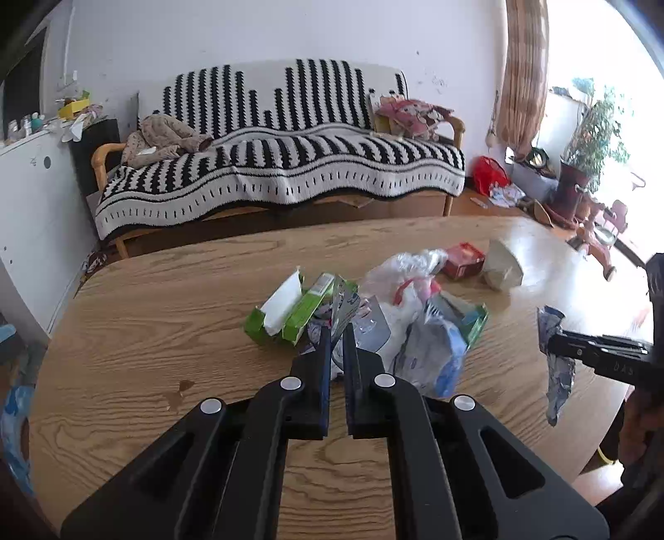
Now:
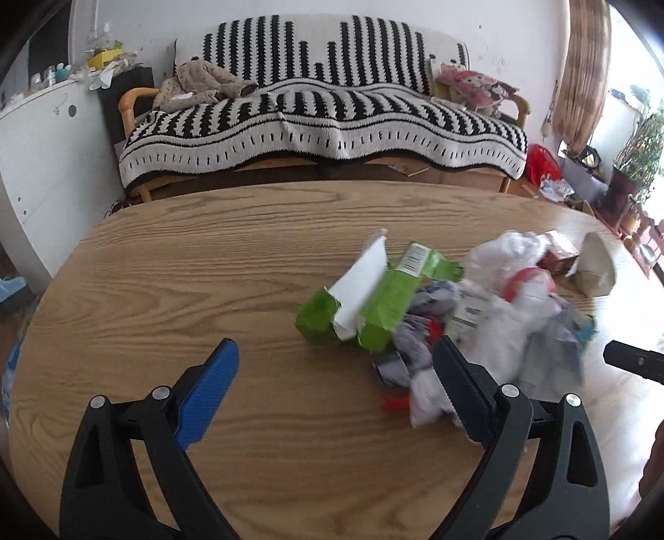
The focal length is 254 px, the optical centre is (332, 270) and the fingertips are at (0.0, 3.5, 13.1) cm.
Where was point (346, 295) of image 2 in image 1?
[273, 310]
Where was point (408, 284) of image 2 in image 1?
[314, 301]
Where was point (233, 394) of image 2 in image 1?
[212, 381]
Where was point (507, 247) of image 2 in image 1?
[396, 265]
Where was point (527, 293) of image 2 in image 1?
[402, 296]
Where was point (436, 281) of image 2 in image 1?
[335, 296]
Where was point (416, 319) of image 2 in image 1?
[321, 322]
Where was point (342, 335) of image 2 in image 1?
[271, 333]
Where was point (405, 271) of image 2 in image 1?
[313, 293]
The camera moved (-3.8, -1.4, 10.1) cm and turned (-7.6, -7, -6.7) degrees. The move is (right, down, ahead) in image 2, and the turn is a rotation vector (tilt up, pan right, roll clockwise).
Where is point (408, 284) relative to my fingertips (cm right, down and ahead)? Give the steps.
Match in image 1: (314, 301)
Lens distortion: small
Without the rotation = (314, 301) rotated by (7.6, 7, 6.7) degrees = (344, 267)
Shift in x = 344 - 408 = -64 px
Pixels from centre = 344 - 332 = 12 px
Depth = (focal length * move right - pixels from centre * move ahead) / shift = (254 * (-3.8) - 12 * 10.1) / (-64) = (-965.2 - 121.2) / (-64) = -1086.4 / (-64) = 17.0 cm
Right of the camera ~ 5.3 cm
Down from the camera ~ 1.0 cm
From the fingertips = (right, down, depth) - fingertips = (5.3, 1.0, 17.0) - (0.0, 3.5, 13.1) = (5.3, -2.5, 3.9) cm
Would closing now pinch that exact spot? no
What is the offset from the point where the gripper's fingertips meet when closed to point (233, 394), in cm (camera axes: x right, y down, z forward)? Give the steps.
Match in image 1: (212, 381)
Lens distortion: large, but it has little effect on this depth
Without the rotation = (212, 381) rotated by (7.6, 7, 6.7) degrees = (243, 327)
Shift in y = 327 - 394 = -67 px
Pixels from centre = 327 - 270 = 57 px
Depth = (focal length * move down - pixels from centre * move ahead) / shift = (254 * (-1.4) - 57 * 10.1) / (-67) = (-355.6 - 575.7) / (-67) = -931.3 / (-67) = 13.9 cm
Right of the camera ~ -6.3 cm
Down from the camera ~ 7.9 cm
From the fingertips = (right, down, depth) - fingertips = (-6.3, 7.9, 13.9) - (0.0, 3.5, 13.1) = (-6.3, 4.4, 0.8) cm
Would closing now pinch that exact spot? no
